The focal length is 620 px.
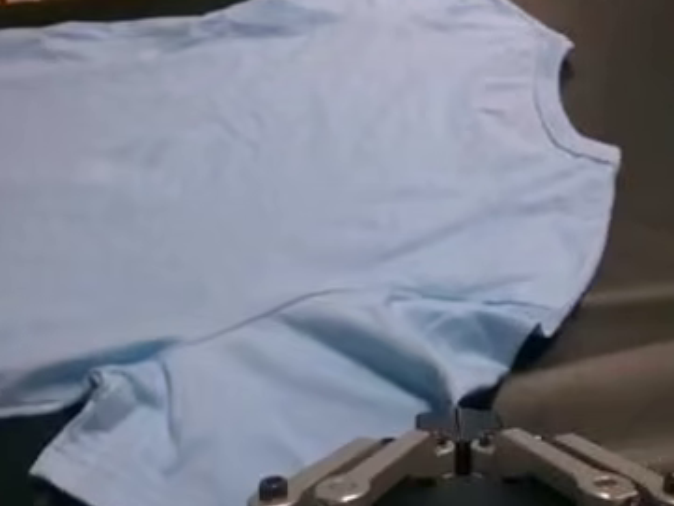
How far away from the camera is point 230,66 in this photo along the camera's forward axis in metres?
0.487

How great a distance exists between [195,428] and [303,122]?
0.228 meters

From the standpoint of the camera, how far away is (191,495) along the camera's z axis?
236 millimetres

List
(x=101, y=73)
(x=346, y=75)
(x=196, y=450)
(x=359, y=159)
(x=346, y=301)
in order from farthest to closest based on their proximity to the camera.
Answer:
1. (x=101, y=73)
2. (x=346, y=75)
3. (x=359, y=159)
4. (x=346, y=301)
5. (x=196, y=450)

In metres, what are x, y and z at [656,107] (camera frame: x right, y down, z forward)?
(0.203, -0.093, 0.369)

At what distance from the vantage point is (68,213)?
387mm

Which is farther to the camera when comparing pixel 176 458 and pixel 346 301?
pixel 346 301

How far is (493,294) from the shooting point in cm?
28.0

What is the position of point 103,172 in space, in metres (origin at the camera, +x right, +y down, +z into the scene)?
(-0.144, -0.050, 0.411)

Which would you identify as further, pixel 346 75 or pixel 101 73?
pixel 101 73

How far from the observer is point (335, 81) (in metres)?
0.444

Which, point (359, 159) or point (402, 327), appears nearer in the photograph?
point (402, 327)

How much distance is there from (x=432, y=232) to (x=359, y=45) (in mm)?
216

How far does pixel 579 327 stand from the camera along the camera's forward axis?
263 mm

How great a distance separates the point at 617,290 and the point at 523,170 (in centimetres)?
9.8

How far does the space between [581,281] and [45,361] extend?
25.0 centimetres

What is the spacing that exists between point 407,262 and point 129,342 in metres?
0.136

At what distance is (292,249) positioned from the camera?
33.1 centimetres

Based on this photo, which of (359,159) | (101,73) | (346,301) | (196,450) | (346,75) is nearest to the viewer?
(196,450)

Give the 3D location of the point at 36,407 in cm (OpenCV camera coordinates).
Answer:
(-13.2, 6.9, 29.0)

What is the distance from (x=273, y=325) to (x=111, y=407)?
0.074 m

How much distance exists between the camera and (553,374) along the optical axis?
0.815 ft

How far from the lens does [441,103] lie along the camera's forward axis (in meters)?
0.401
